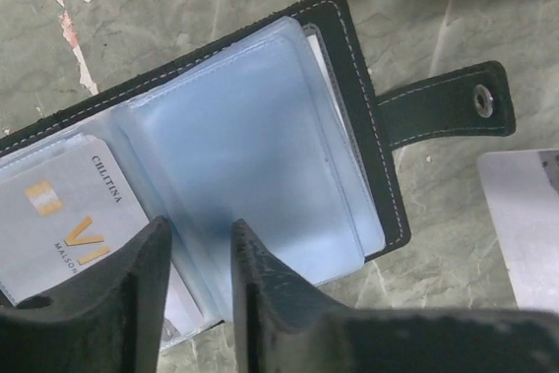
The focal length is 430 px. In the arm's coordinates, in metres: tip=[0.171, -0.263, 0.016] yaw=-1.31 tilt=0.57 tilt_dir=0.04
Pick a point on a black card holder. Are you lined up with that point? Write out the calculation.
Black card holder: at (457, 103)
Spot straight below the gripper: (199, 224)
Gap right in the image ~ 0.080 m
Gap up in the image ~ 0.045 m
Image right, in the arm's axes = (cos(yaw), sin(yaw)) = (cos(-1.31), sin(-1.31)) = (0.258, -0.966)
Image up, in the arm's axes = (-sin(yaw), cos(yaw)) = (0.966, 0.258)
Move = gap right * image right + gap up * image up = 0.080 * (0.258, -0.966) + 0.045 * (0.966, 0.258) = (0.064, -0.066) m
Goal = tip + move = (0.171, -0.263) + (0.064, -0.066) = (0.235, -0.329) m
Length of the move = sqrt(0.064**2 + (-0.066)**2) = 0.092 m
Lined up (within 0.02 m)? 0.092 >= 0.02, so no
